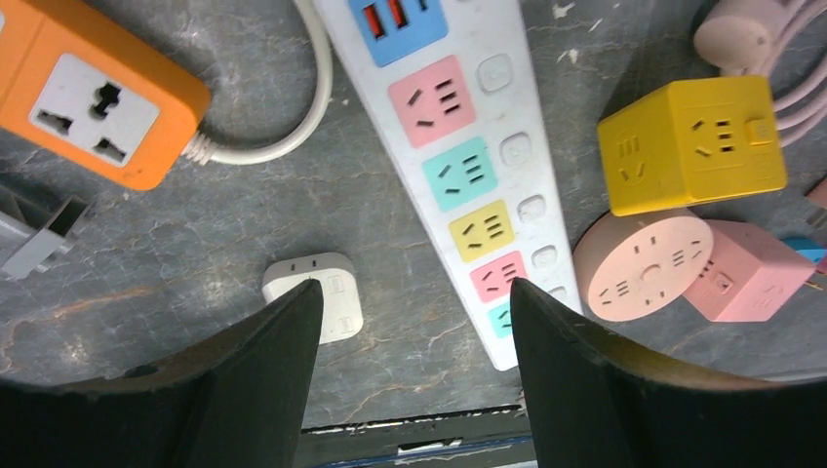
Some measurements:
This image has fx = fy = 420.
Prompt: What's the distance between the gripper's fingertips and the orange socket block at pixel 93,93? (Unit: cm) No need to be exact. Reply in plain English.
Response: The straight-line distance between the gripper tips and the orange socket block at pixel 93,93 is 14cm.

